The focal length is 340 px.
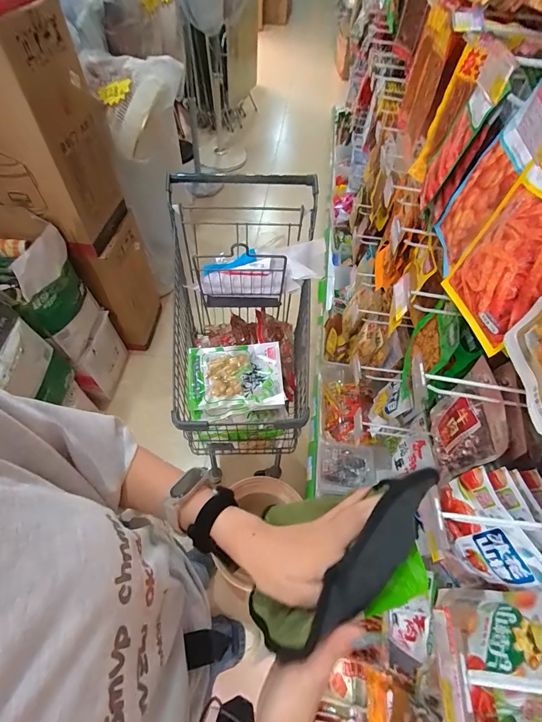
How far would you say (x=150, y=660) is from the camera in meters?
0.24

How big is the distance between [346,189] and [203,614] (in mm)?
2172

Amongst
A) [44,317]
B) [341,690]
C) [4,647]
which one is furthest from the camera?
[44,317]

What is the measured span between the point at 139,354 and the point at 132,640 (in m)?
1.51

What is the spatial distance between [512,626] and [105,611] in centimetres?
50.6

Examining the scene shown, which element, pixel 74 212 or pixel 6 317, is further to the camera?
pixel 74 212

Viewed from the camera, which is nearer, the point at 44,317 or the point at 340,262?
the point at 44,317

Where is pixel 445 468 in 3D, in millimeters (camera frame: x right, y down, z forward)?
(349, 216, 669)

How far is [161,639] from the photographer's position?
0.27 meters

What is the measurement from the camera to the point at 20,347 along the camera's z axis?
0.96 meters

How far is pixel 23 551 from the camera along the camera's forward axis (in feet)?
0.61

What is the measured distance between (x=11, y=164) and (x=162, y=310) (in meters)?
0.92

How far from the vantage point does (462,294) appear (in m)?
0.53

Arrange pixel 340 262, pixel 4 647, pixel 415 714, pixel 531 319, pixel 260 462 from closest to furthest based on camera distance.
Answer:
1. pixel 4 647
2. pixel 531 319
3. pixel 415 714
4. pixel 260 462
5. pixel 340 262

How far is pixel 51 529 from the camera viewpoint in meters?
0.21

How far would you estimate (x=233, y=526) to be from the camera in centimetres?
33.4

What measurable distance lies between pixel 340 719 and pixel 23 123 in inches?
64.42

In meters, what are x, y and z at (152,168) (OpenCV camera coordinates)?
(-0.470, -0.763, 1.330)

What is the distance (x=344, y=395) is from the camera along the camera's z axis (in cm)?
134.2

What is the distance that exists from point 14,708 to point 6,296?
102.9 cm

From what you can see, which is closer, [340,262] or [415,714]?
[415,714]

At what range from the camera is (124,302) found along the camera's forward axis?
137.1 centimetres

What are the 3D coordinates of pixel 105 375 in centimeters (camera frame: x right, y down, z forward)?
(-66.3, 5.7, 133.9)
